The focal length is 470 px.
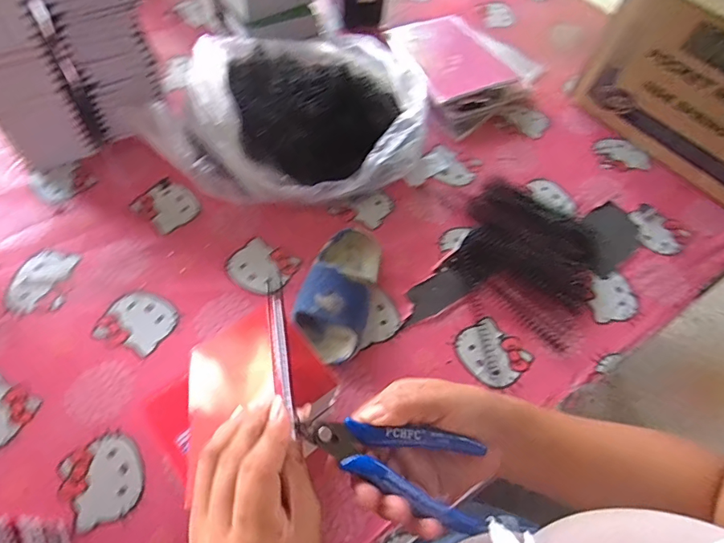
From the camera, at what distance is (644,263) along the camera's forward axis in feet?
2.105

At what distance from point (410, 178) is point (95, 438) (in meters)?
0.499

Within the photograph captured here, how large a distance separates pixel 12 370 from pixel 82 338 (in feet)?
0.243

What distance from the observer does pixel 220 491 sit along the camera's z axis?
0.757 ft

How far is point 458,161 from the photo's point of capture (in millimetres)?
704

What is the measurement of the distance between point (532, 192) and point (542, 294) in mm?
165

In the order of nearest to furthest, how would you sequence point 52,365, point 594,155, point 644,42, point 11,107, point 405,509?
point 405,509, point 52,365, point 11,107, point 644,42, point 594,155

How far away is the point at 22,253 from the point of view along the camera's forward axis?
1.793 feet

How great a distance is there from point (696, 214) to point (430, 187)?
371mm

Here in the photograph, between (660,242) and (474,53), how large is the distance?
41.1 centimetres

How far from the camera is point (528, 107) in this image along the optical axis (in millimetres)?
773

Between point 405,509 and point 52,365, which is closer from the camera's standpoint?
point 405,509

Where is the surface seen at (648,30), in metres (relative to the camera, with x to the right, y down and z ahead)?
(0.377, -0.318, 0.639)

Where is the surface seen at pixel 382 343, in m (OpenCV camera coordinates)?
(0.023, 0.083, 0.538)

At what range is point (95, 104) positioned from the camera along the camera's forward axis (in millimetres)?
597

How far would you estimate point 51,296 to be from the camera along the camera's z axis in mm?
527

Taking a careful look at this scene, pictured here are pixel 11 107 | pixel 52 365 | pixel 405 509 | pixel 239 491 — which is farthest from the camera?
pixel 11 107

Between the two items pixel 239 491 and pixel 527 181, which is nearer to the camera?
pixel 239 491

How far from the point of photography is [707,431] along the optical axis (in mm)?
1497

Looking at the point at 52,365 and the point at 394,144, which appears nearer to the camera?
the point at 52,365

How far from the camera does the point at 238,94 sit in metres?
0.636

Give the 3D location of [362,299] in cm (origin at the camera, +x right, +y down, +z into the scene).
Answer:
(0.0, 3.1, 51.4)

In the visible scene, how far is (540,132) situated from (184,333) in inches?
23.92
